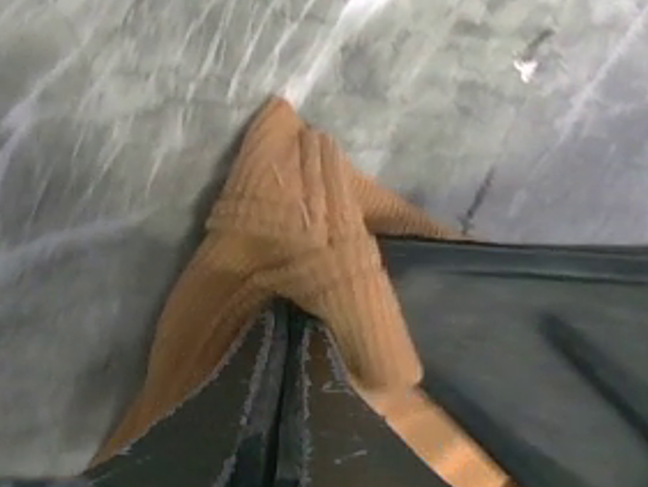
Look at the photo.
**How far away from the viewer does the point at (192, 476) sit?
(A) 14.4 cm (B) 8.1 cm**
B

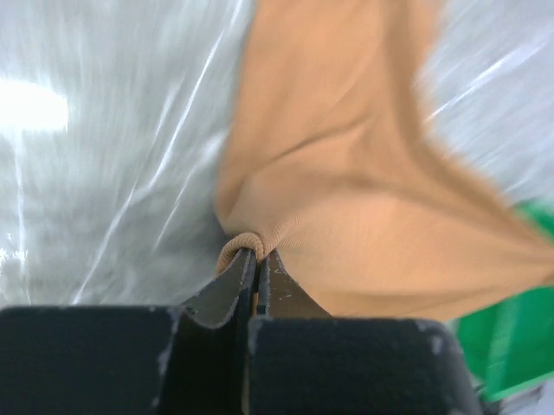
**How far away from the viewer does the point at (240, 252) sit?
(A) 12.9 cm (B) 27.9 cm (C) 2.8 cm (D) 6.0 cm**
A

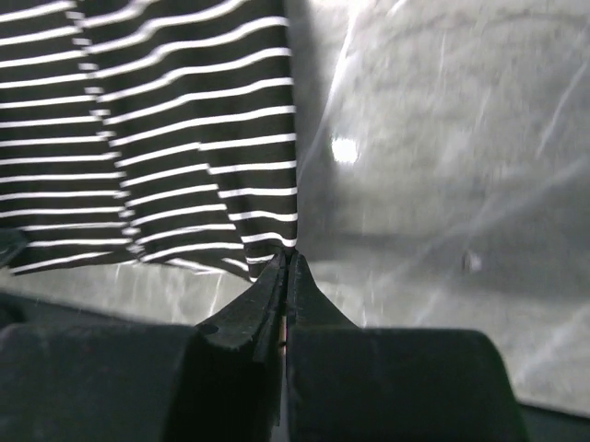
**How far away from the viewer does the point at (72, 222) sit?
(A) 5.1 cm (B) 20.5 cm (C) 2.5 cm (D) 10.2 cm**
B

